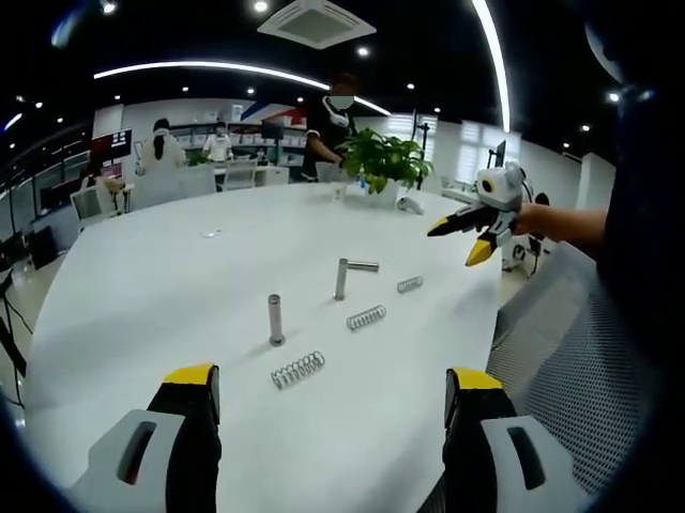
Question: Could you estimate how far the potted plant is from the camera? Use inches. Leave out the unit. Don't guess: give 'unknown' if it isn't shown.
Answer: 31.0

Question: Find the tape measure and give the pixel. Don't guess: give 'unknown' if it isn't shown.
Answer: unknown

